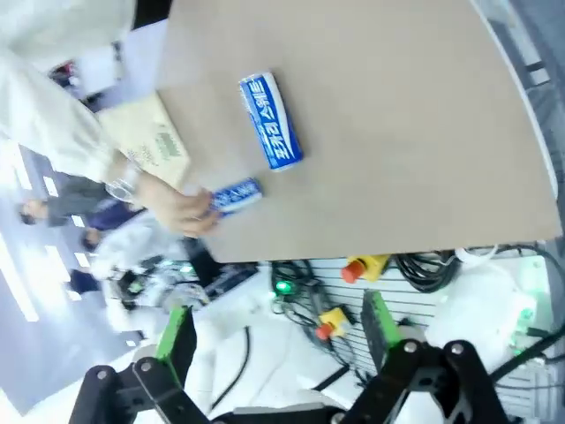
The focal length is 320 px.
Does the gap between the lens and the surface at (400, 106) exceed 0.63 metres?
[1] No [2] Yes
1
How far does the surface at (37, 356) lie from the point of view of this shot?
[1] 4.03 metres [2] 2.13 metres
2
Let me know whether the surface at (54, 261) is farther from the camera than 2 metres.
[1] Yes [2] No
1
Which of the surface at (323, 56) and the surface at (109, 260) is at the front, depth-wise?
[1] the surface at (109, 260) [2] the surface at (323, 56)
2
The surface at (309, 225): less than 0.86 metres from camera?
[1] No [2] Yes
2
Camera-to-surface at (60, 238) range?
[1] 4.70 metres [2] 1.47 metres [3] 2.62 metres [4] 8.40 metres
1
